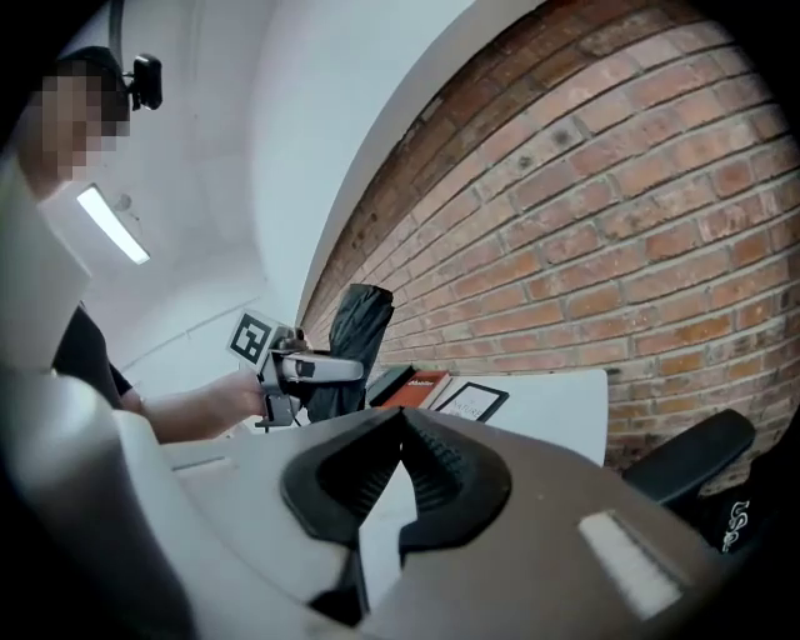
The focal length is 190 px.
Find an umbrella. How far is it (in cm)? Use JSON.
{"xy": [355, 331], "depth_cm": 23.9}
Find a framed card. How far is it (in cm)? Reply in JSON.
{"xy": [473, 401], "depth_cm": 45.2}
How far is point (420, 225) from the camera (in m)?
0.496
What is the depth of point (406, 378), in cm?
73.9
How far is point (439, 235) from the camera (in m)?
0.469
